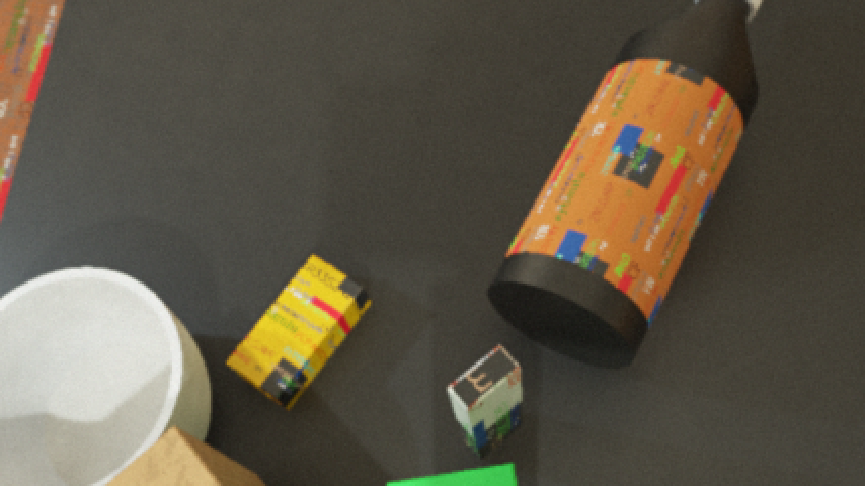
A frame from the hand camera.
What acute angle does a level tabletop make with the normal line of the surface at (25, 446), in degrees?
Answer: 15
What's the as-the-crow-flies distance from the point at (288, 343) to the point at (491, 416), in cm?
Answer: 11.1
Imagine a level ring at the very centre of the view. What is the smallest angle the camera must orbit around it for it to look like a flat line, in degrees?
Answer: 63
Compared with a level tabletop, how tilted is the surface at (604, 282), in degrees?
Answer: 21
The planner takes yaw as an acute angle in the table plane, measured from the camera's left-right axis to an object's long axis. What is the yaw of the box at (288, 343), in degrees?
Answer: 55
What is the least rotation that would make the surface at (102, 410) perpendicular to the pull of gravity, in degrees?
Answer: 0
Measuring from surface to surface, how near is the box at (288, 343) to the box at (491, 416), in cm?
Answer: 7.8
